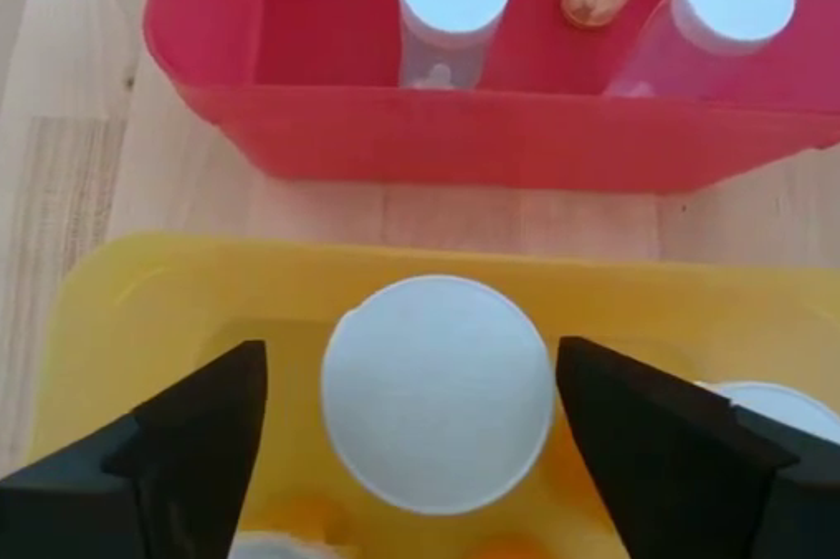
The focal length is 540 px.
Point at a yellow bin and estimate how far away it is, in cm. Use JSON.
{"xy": [174, 291], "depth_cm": 13.4}
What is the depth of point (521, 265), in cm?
11.5
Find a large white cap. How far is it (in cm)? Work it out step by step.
Position in the image: (439, 392)
Edge pixels: (438, 275), (438, 515)
Size in pixels = 515 − 275 = 240 px
Actual size ≈ 4.4 cm
Distance = focal length × actual size / size in pixels = 540 × 4.4 / 240 = 9.9 cm
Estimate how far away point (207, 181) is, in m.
0.186
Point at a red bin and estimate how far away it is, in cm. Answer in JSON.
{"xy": [503, 118], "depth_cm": 12.8}
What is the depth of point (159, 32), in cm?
12.4
